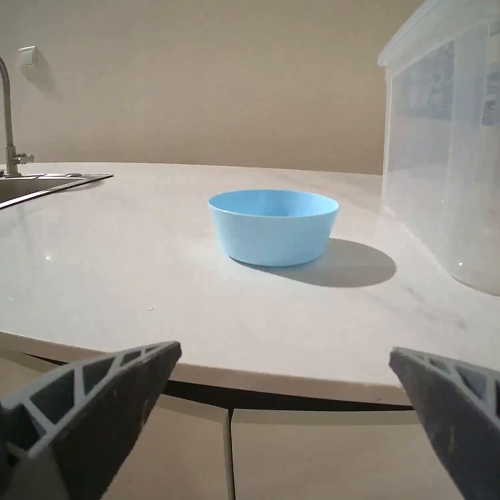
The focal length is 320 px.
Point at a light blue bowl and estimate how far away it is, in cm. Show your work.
Pixel: (265, 228)
Edge pixels: (215, 226), (330, 229)
Size in pixels = √((330 − 215)² + (229 − 226)²) = 115 px
True size ≈ 9.7 cm
Distance from the camera = focal length × true size ÷ size in pixels = 320 × 9.7 ÷ 115 = 27.0 cm
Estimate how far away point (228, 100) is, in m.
1.076
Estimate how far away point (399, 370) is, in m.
0.106
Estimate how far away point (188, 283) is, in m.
0.239
